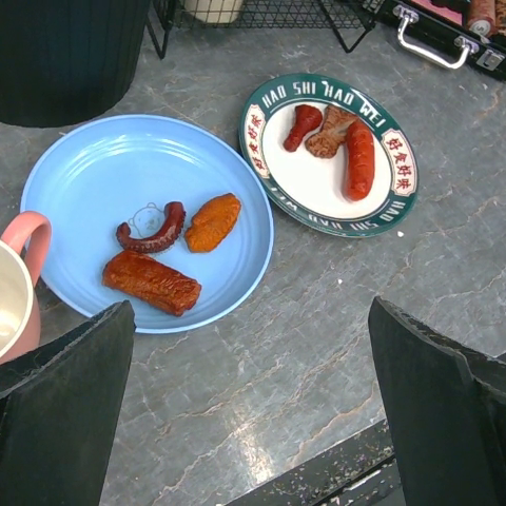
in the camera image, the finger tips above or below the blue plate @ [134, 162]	below
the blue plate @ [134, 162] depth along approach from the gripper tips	23.9 centimeters
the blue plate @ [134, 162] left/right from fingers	left 10.6 centimeters
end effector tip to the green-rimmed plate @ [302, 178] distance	32.6 centimeters
